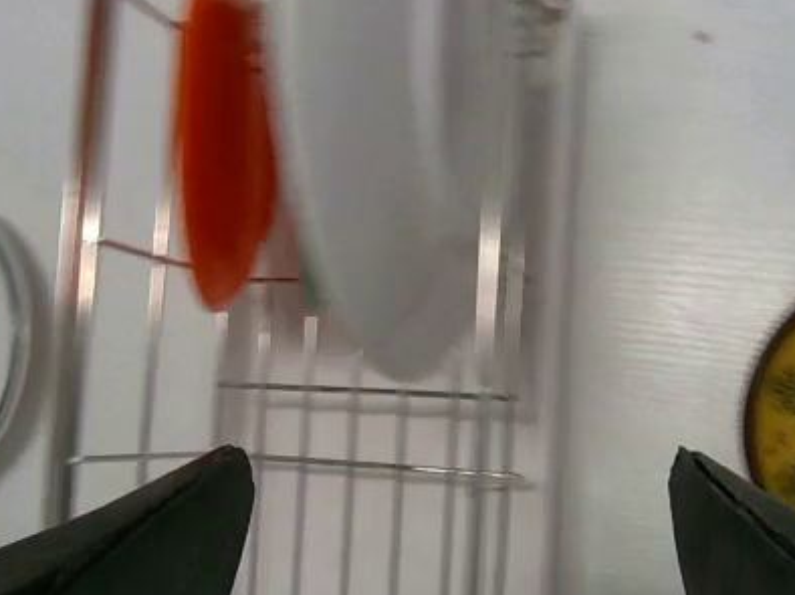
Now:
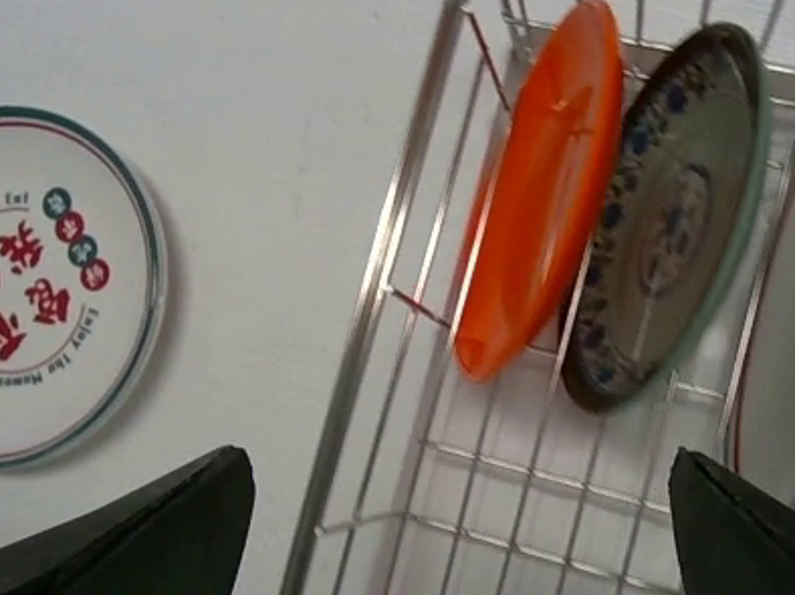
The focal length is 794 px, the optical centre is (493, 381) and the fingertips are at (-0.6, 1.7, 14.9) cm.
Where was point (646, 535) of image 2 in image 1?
[415, 429]
